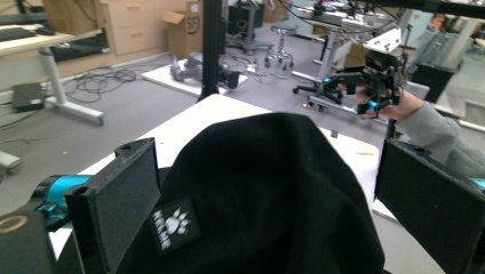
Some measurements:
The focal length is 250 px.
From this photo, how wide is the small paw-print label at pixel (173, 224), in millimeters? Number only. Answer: 29
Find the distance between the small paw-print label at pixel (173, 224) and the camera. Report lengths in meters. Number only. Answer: 0.171
